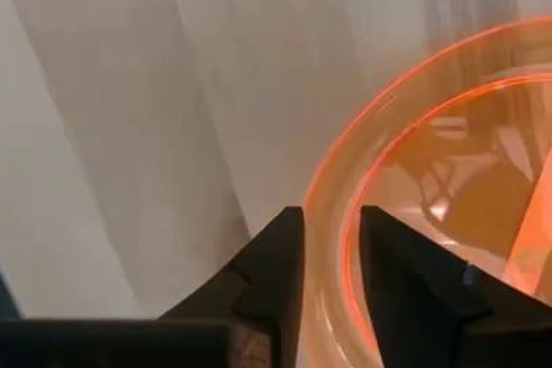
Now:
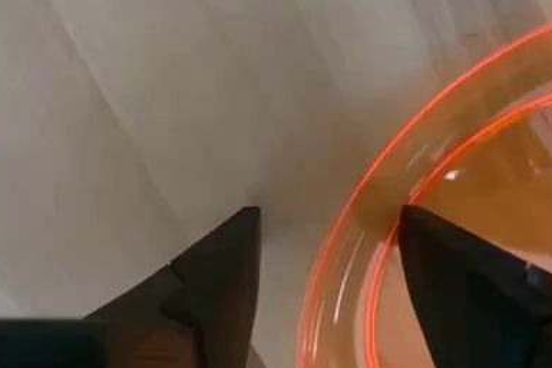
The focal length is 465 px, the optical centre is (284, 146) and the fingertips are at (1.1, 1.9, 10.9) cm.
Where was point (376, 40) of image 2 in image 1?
[389, 7]
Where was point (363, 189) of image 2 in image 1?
[354, 127]
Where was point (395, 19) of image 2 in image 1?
out of view
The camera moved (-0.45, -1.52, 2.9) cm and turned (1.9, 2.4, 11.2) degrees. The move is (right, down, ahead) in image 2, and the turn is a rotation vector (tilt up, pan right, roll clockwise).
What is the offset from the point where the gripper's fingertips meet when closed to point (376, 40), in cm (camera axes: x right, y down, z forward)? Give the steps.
Match in image 1: (389, 7)
Lens distortion: small
Corrected for the turn = (389, 7) rotated by (-1.9, -2.4, -11.2) degrees = (341, 9)
Parallax in x = 341 - 376 = -35 px
Pixels from centre = 341 - 284 = 57 px
Depth = (focal length · move right - pixels from centre · move ahead) / parallax = (465 · (-0.45) - 57 · 2.9) / (-35) = (-209.25 - 165.3) / (-35) = -374.55 / (-35) = 10.7 cm
Right of the camera = (x - centre x) · depth / focal length = (376 - 284) · 10.7 / 465 = 2.1 cm
Down from the camera = (y - centre y) · depth / focal length = (40 - 146) · 10.7 / 465 = -2.4 cm
From the fingertips = (right, down, depth) - fingertips = (2.1, -2.4, 10.7) - (1.1, 1.9, 10.9) = (1.0, -4.3, -0.2) cm
Would the fingertips close on that exact spot? no
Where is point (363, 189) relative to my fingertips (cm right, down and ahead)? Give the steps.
Match in image 1: (354, 127)
Lens distortion: small
Corrected for the turn = (354, 127) rotated by (-1.9, -2.4, -11.2) degrees = (331, 131)
Parallax in y = 131 - 189 = -58 px
Pixels from centre = 131 - 146 = -15 px
Depth = (focal length · move down - pixels from centre · move ahead) / parallax = (465 · (-1.52) - (-15) · 2.9) / (-58) = (-706.8 - (-43.5)) / (-58) = -663.3 / (-58) = 11.4 cm
Right of the camera = (x - centre x) · depth / focal length = (363 - 284) · 11.4 / 465 = 1.9 cm
Down from the camera = (y - centre y) · depth / focal length = (189 - 146) · 11.4 / 465 = 1.1 cm
From the fingertips = (right, down, depth) - fingertips = (1.9, 1.1, 11.4) - (1.1, 1.9, 10.9) = (0.8, -0.8, 0.5) cm
Would the fingertips close on that exact spot? maybe
